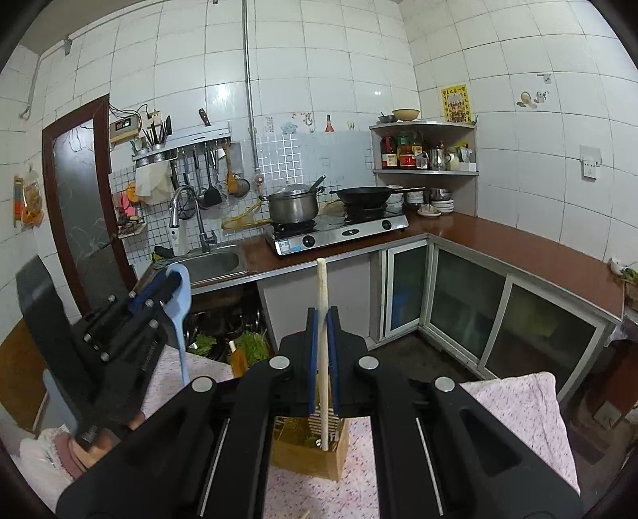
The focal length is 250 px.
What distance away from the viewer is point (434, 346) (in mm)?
1364

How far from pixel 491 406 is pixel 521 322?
2.346 ft

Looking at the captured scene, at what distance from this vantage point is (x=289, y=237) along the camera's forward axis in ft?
3.46

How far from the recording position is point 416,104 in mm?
1594

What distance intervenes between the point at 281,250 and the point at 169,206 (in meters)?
0.79

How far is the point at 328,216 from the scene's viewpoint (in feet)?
4.44

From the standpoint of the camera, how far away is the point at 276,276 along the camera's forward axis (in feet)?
3.36

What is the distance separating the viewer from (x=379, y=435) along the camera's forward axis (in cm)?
5.1

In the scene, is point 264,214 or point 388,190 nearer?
point 388,190

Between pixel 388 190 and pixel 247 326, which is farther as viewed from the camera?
pixel 247 326

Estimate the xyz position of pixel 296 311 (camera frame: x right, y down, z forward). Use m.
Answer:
(-0.105, 0.267, 1.135)

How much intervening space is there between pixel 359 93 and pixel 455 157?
77.9 centimetres

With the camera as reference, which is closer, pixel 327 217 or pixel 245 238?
pixel 327 217

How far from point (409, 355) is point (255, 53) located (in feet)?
6.90

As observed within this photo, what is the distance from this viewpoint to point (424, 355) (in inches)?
52.87

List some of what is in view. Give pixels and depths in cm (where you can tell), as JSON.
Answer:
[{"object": "light-blue plastic spoon", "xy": [181, 304]}, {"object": "wooden box", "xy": [306, 455], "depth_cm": 22.0}]

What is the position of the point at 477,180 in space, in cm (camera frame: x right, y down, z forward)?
(106.3, -49.5, 135.3)

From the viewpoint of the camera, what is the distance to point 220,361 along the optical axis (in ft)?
3.51
